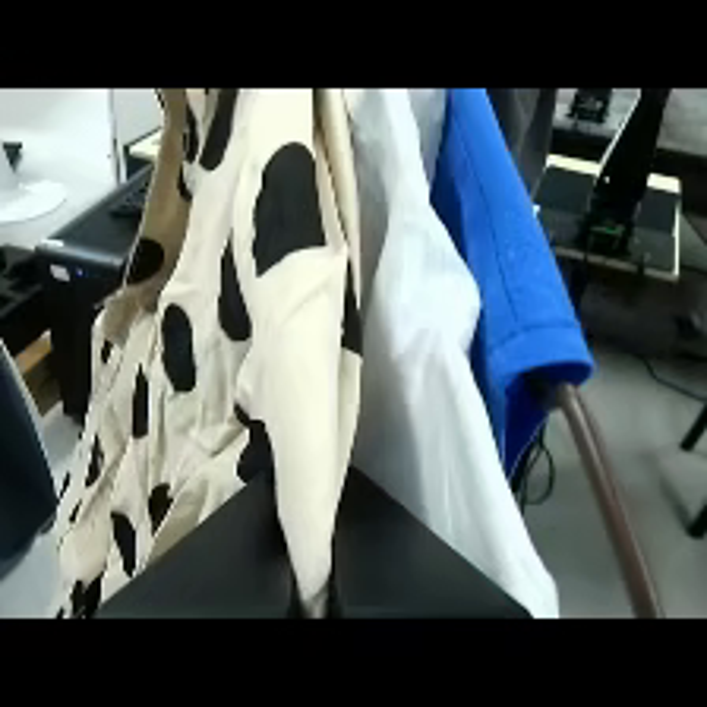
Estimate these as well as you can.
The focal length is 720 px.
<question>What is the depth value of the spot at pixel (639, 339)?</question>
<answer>The range from the camera to the spot at pixel (639, 339) is 221.4 centimeters.</answer>
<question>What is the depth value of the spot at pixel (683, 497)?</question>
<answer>The range from the camera to the spot at pixel (683, 497) is 171.3 centimeters.</answer>
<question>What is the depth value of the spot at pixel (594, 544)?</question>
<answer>The range from the camera to the spot at pixel (594, 544) is 160.2 centimeters.</answer>
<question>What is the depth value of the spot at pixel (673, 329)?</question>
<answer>The range from the camera to the spot at pixel (673, 329) is 224.4 centimeters.</answer>
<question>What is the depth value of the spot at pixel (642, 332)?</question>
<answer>The range from the camera to the spot at pixel (642, 332) is 223.0 centimeters.</answer>
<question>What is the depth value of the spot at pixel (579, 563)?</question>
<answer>The range from the camera to the spot at pixel (579, 563) is 155.6 centimeters.</answer>
